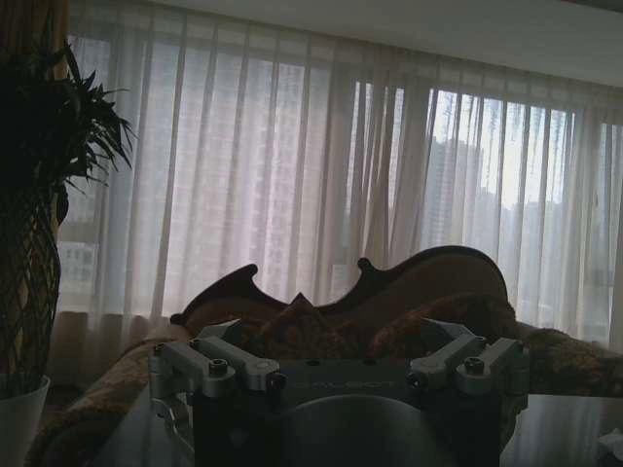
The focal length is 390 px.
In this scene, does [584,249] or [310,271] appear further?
[584,249]

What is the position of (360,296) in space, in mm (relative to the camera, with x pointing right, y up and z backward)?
(235, -289, -1866)

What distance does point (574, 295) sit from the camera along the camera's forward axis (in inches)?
107.40

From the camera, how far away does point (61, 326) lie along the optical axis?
220.7 cm

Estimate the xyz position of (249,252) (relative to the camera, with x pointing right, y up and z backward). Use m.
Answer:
(-0.387, -0.095, -2.355)

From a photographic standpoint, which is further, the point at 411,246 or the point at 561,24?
the point at 411,246

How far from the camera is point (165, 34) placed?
2265mm

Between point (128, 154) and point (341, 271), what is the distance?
4.791ft

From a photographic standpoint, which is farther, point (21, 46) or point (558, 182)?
point (558, 182)

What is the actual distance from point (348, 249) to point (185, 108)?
132.5cm

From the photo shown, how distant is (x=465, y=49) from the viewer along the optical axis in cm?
225.3

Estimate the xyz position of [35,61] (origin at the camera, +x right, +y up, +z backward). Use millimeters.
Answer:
(-1046, 662, -1428)

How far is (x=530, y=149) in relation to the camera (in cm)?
267.0

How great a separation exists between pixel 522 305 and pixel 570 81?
5.409 feet

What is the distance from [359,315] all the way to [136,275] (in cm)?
134.5

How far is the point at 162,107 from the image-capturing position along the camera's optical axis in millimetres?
2265

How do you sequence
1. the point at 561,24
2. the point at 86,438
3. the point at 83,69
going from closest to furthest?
the point at 86,438 → the point at 561,24 → the point at 83,69

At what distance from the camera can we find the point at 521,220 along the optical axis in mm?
2655

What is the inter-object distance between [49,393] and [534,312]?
10.274 feet

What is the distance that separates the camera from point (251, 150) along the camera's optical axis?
235.2 centimetres

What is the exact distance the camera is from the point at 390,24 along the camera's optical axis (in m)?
2.076

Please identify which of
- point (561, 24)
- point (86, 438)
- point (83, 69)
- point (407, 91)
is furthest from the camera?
point (407, 91)

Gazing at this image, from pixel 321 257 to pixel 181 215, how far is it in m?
0.894
